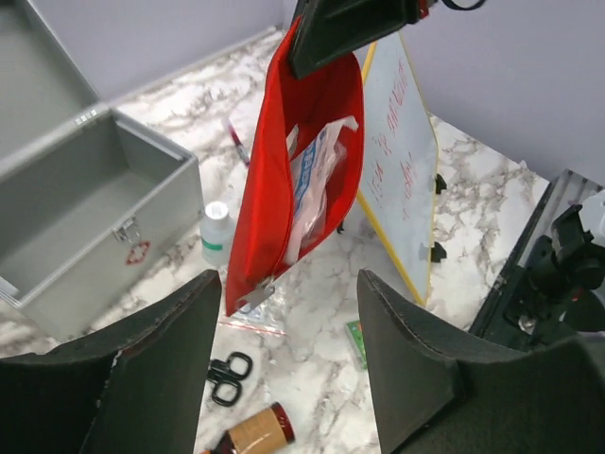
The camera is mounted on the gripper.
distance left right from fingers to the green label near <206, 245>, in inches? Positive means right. -4.8
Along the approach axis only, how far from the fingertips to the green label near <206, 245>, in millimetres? 217
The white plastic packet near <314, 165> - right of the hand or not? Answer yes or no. yes
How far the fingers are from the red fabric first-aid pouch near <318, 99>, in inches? 6.3
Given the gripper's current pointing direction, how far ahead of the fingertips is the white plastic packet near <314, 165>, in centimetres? 10.5
